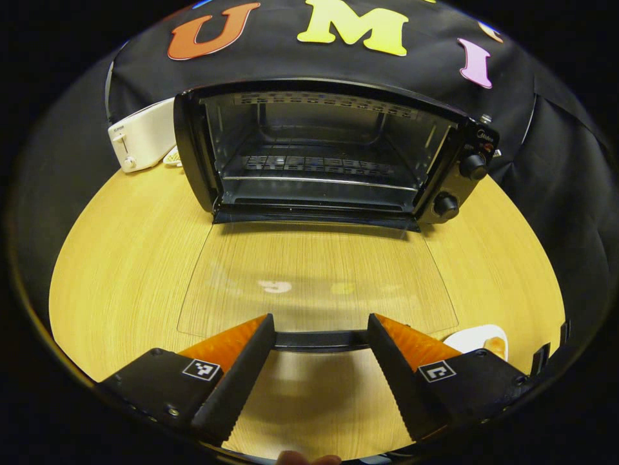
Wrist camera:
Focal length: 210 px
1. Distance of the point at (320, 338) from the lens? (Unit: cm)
approx. 13.9 centimeters
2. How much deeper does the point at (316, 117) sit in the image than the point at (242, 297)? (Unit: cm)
approx. 12.9 centimeters
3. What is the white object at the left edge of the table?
A white toaster
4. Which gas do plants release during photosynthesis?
Oxygen
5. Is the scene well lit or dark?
Well lit
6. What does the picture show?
A fisheye view of a gripper in front of an open black toaster oven on a wooden table, with colorful letters on a black backdrop.
